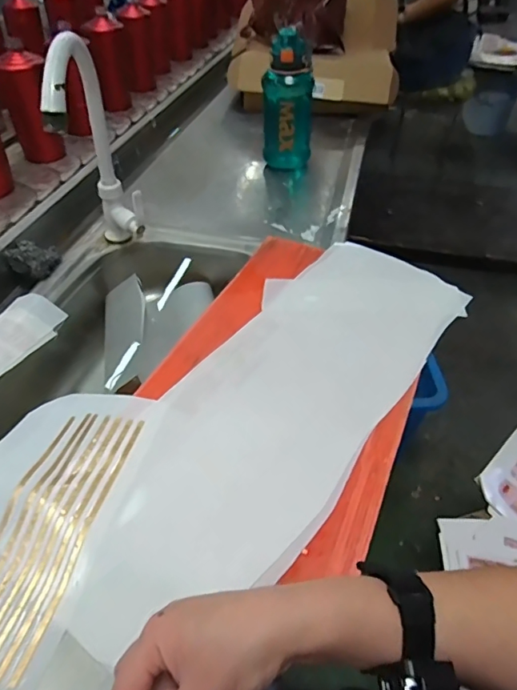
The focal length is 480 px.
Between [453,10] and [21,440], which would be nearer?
[21,440]

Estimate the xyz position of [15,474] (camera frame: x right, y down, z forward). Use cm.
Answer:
(-23.5, 12.5, 46.7)

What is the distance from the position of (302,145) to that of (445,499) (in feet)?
2.849

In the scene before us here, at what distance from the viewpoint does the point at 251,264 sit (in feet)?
2.297

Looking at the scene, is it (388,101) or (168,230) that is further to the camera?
(388,101)

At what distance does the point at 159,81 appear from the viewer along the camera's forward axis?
1286 millimetres

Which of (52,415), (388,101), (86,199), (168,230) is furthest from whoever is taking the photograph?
(388,101)

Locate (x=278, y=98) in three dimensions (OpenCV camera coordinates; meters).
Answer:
(0.037, -0.445, 0.870)

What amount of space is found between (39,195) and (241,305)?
44.8 cm

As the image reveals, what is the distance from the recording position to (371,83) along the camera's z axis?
3.647ft

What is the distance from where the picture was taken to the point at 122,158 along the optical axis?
97.5cm

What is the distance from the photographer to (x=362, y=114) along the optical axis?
3.733ft

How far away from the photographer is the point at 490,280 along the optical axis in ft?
5.696

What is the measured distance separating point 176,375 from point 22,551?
0.725ft

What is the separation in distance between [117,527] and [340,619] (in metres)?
0.215

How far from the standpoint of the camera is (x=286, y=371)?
21.57 inches

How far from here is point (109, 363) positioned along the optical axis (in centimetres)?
67.7

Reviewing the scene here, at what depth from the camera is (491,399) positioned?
1.418 metres

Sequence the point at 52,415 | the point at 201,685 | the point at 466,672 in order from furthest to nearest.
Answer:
the point at 52,415 → the point at 466,672 → the point at 201,685

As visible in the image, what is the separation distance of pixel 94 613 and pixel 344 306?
0.438m

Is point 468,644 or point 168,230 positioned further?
point 168,230

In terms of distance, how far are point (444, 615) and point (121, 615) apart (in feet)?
0.776

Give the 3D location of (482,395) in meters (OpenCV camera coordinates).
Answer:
(0.658, 0.149, 1.416)
